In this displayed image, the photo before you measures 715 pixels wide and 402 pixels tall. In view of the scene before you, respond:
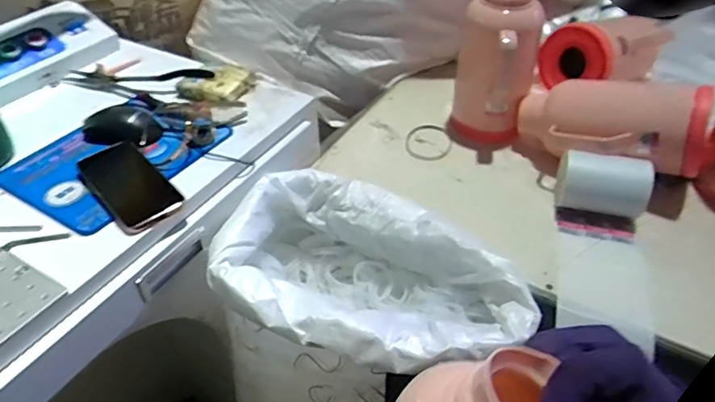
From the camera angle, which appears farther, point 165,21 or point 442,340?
point 165,21

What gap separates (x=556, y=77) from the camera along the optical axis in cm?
103.3

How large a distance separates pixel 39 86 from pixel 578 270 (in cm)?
86.4

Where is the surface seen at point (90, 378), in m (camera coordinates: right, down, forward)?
(-0.518, 0.344, 1.030)

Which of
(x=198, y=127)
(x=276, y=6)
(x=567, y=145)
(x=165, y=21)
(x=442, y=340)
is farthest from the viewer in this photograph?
(x=165, y=21)

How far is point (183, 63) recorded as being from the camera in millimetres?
909

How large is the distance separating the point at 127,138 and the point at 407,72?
560mm

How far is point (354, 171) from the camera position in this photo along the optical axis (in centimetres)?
87.9

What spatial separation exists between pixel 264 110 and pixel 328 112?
0.301 metres

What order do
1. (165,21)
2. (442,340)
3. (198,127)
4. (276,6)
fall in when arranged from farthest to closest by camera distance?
(165,21), (276,6), (198,127), (442,340)

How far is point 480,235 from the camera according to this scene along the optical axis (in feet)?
2.489

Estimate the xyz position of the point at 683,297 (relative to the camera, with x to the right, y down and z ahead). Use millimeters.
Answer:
(415, 123, 675)

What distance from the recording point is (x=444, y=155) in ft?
2.911

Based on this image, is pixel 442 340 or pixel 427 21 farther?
pixel 427 21

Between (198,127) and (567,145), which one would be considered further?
(567,145)

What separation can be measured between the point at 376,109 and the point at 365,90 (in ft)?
0.309

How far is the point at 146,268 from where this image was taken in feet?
2.034

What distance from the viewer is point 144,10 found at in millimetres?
1162

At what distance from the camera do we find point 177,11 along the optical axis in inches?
47.55

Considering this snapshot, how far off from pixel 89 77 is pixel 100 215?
1.107 feet

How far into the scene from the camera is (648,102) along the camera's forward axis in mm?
882

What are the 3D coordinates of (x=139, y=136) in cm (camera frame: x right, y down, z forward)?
(-29.5, -8.7, 71.7)

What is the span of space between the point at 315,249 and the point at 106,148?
343mm
